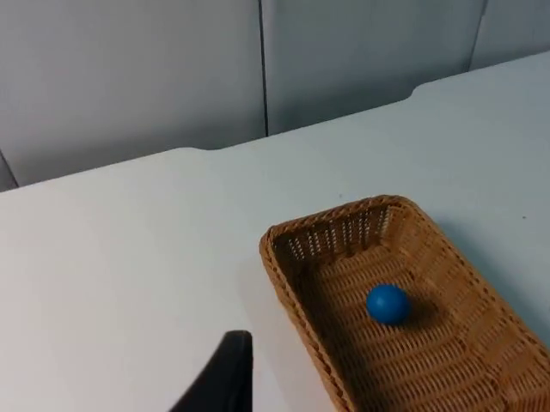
depth at the ball located at column 387, row 304	53.8 centimetres
the point at column 176, row 183 depth (from camera)	74.9 centimetres
dist the ball located at column 387, row 304 to the point at column 332, row 125	38.4 centimetres
point-to-point distance the point at column 40, row 106–the point at column 218, row 104	25.3 centimetres
measured distance the point at column 204, row 82 to the point at column 351, row 128	24.0 centimetres
the point at column 351, row 128 range from camera	83.5 centimetres
